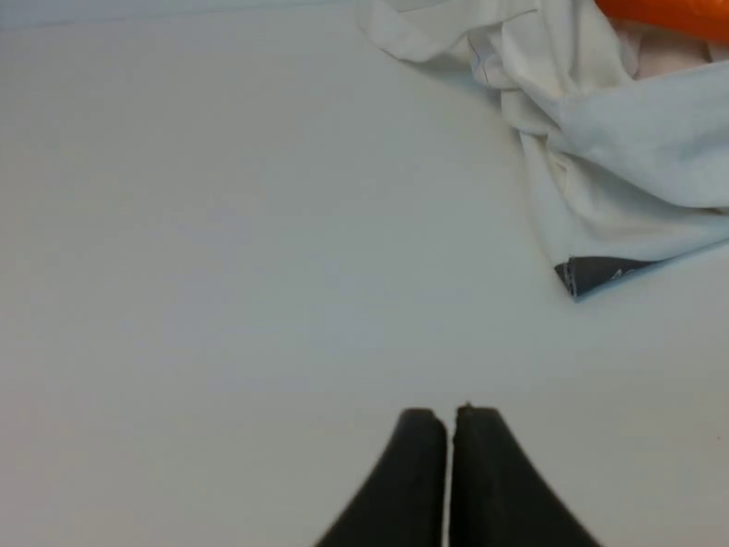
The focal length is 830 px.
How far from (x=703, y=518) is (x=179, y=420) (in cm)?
17.5

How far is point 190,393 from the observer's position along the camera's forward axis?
30.4 centimetres

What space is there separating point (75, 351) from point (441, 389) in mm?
141

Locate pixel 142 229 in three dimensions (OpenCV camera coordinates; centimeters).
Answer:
(-9.8, -2.0, 37.9)

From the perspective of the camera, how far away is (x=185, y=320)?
0.333 meters

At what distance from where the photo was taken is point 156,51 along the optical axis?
0.506m

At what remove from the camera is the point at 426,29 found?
475 mm

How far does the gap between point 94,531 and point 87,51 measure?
1.103 feet

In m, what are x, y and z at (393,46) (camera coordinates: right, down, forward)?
(0.017, -0.131, 0.476)

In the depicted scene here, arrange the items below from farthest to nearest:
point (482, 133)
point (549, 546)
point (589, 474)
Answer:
point (482, 133), point (589, 474), point (549, 546)

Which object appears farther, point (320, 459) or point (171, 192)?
point (171, 192)

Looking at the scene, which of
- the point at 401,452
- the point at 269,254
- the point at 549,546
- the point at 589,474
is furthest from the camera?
the point at 269,254

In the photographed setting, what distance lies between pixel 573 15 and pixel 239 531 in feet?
0.780

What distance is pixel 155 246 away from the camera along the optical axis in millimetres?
369

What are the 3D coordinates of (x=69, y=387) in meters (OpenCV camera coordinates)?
(-0.107, 0.041, 0.314)

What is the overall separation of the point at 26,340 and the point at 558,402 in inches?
8.03

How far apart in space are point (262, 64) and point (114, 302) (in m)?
0.195

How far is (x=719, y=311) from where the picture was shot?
0.997ft

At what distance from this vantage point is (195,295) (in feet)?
1.126

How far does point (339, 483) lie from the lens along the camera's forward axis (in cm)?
26.9

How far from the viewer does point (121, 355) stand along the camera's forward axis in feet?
1.056

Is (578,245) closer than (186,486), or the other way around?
(186,486)
